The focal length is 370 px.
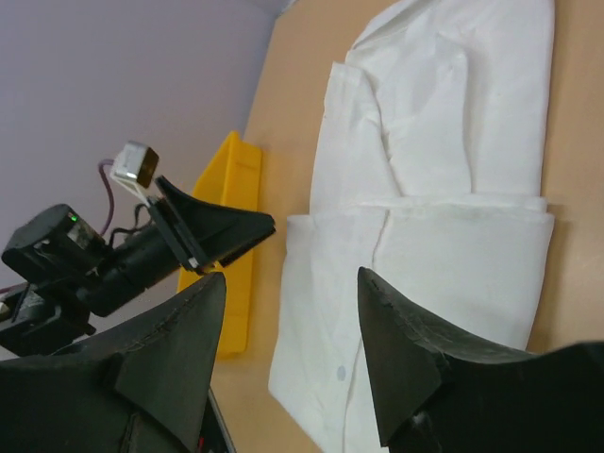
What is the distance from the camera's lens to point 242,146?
621mm

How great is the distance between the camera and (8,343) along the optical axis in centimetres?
36.5

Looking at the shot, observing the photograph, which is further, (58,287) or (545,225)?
(58,287)

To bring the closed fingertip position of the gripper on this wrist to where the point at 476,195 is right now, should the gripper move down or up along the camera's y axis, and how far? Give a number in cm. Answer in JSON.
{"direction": "up", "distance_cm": 4.1}

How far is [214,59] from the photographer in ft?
2.548

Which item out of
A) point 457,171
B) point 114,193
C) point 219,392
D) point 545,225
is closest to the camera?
point 545,225

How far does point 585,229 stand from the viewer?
18.8 cm

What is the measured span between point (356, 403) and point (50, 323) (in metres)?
0.298

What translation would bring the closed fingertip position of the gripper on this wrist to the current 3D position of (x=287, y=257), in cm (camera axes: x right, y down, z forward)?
(-1.6, 1.6, 32.4)

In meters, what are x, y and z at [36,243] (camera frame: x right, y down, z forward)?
(-0.227, 0.012, 0.313)

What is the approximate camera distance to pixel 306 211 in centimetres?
46.4

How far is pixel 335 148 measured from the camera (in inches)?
16.51

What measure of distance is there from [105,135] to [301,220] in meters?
0.498

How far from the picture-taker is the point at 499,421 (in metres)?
0.048

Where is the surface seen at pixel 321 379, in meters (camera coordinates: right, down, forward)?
(0.016, 0.134, 0.331)

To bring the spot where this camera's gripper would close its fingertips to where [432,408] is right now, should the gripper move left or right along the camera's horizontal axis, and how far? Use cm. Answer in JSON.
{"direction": "right", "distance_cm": 2.7}

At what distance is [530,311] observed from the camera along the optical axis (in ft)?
0.629

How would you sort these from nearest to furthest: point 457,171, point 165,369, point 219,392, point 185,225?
point 165,369
point 457,171
point 185,225
point 219,392

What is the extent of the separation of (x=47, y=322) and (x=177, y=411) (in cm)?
34.6

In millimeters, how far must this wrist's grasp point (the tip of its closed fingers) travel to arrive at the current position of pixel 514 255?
134

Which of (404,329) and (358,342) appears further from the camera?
(358,342)

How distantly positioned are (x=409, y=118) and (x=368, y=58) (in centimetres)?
11.5

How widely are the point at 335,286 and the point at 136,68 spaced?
0.629m

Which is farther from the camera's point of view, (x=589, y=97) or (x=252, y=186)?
(x=252, y=186)

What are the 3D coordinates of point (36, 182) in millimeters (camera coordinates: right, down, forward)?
(-503, -88, 693)

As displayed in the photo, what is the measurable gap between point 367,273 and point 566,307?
121 mm

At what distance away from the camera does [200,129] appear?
79.3cm
